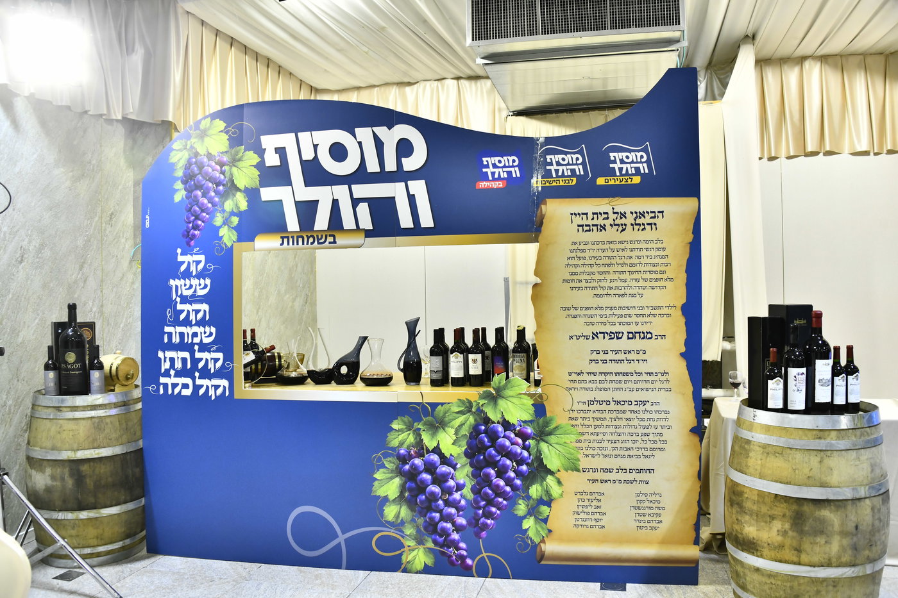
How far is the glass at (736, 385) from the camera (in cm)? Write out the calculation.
Edges: (735, 370), (737, 397)
True size ≈ 17.7 cm
Size in pixels = √((737 − 735)² + (397 − 370)²) = 27 px
Focal length ≈ 700 px
Depth = focal length × true size ÷ size in pixels = 700 × 17.7 ÷ 27 = 458.9 cm
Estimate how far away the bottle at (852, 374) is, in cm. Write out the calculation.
Edges: (850, 344), (854, 413)
True size ≈ 30.0 cm
Size in pixels = √((854 − 850)² + (413 − 344)²) = 69 px
Depth = focal length × true size ÷ size in pixels = 700 × 30.0 ÷ 69 = 304.3 cm
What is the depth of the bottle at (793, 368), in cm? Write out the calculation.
Edges: (792, 324), (797, 413)
True size ≈ 37.6 cm
Size in pixels = √((797 − 792)² + (413 − 324)²) = 89 px
Depth = focal length × true size ÷ size in pixels = 700 × 37.6 ÷ 89 = 295.7 cm
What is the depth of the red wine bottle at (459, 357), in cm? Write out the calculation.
Edges: (459, 327), (457, 386)
True size ≈ 31.1 cm
Size in pixels = √((459 − 457)² + (386 − 327)²) = 59 px
Depth = focal length × true size ÷ size in pixels = 700 × 31.1 ÷ 59 = 369.0 cm
